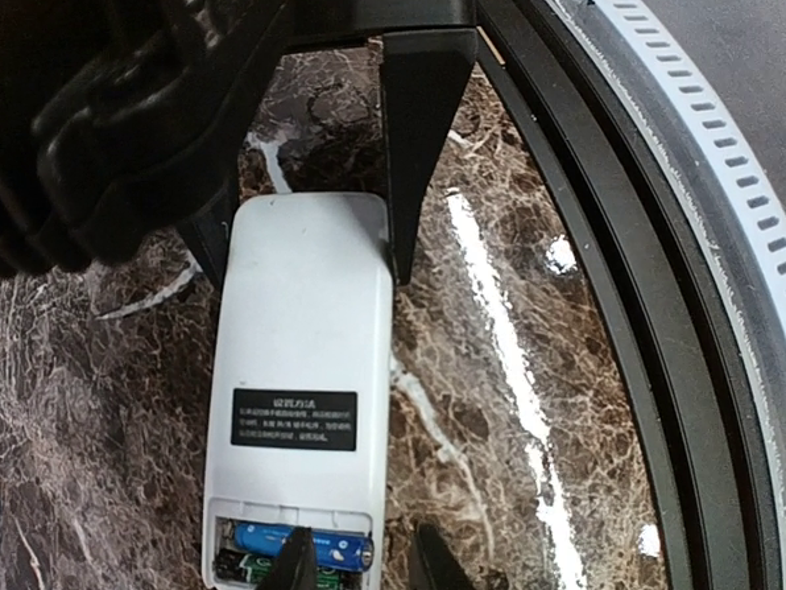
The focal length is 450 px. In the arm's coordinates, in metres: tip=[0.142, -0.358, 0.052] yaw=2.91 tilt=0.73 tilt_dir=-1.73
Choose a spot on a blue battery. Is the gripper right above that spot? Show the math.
Blue battery: pixel (344, 552)
Where the gripper would land: (369, 527)
Error right in the image ≈ -0.006 m
Error up in the image ≈ -0.006 m
Image right, in the arm's axes = (cos(yaw), sin(yaw)) = (cos(2.91), sin(2.91)) = (-0.973, 0.230)
Image up, in the arm's axes = (-sin(yaw), cos(yaw)) = (-0.230, -0.973)
Move = error right × image right + error up × image up = -0.006 × (-0.973, 0.230) + (-0.006) × (-0.230, -0.973) = (0.007, 0.004) m
New position = tip + move = (0.142, -0.358) + (0.007, 0.004) = (0.149, -0.354) m
Length of the move = √(0.007² + 0.004²) = 0.008 m
Lined up (within 0.02 m)? 0.008 < 0.02, so yes
